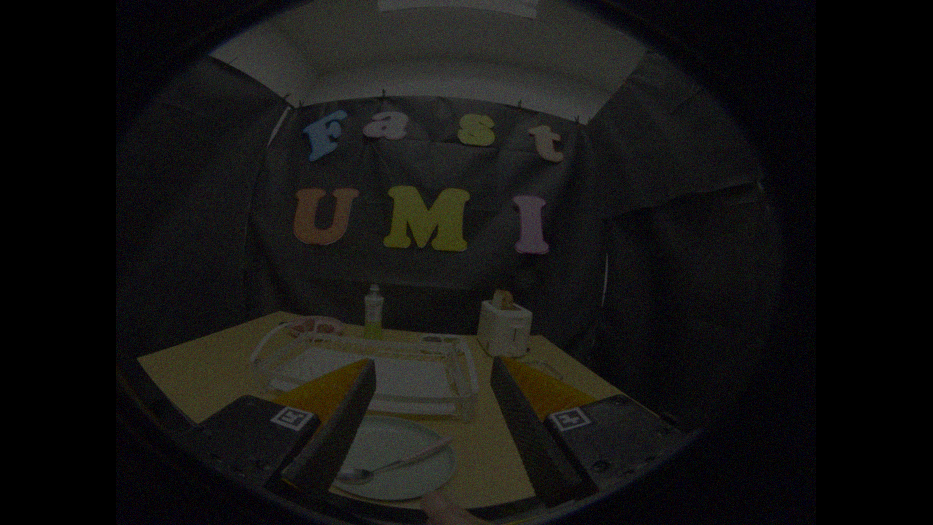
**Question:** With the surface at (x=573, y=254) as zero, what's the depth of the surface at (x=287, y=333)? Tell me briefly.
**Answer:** -17.8in, approximately.

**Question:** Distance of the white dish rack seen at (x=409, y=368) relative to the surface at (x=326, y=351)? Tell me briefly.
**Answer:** Roughly 8.9in in a straight line.

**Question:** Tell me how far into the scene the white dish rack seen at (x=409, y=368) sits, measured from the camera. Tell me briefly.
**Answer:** The depth is 19.2in.

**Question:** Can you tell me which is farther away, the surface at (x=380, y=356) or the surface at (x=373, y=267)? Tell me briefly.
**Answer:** The surface at (x=373, y=267) is farther.

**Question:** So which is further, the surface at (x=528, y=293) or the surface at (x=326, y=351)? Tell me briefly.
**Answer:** the surface at (x=528, y=293)

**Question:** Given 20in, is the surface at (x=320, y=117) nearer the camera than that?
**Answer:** no

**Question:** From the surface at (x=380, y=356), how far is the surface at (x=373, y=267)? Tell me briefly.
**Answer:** Roughly 18.6in in a straight line.

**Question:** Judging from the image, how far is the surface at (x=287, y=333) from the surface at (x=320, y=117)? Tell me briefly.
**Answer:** That's roughly 48.6in.

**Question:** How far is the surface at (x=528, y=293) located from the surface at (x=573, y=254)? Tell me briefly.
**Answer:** Approximately 12.0in.

